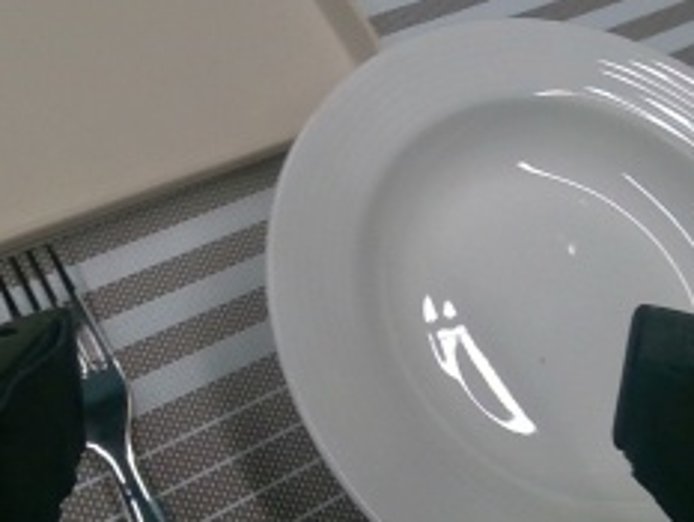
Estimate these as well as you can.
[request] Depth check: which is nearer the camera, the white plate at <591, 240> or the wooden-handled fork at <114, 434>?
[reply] the wooden-handled fork
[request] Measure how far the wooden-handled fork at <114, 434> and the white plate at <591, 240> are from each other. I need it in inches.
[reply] roughly 7.2 inches
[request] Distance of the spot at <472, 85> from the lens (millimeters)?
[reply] roughly 240 millimeters
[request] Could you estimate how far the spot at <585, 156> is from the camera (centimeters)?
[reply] roughly 25.6 centimeters
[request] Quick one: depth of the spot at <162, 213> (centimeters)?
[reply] roughly 22.8 centimeters
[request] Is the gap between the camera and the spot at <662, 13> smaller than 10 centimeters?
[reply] no
